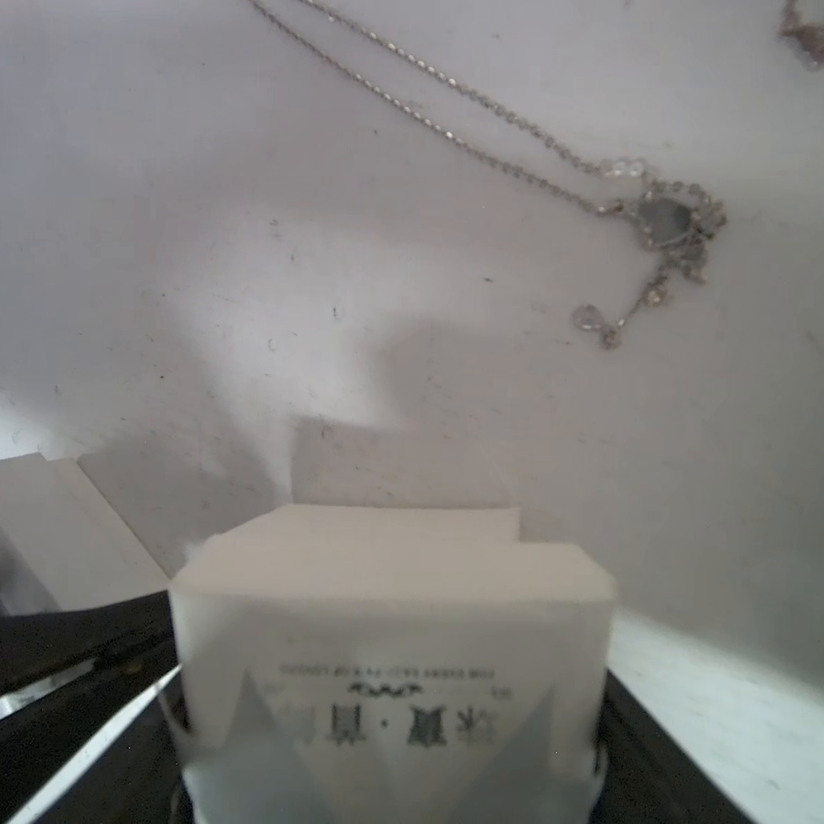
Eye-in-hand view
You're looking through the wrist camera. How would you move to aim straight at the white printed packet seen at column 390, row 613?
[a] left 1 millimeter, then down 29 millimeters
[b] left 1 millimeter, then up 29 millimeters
b
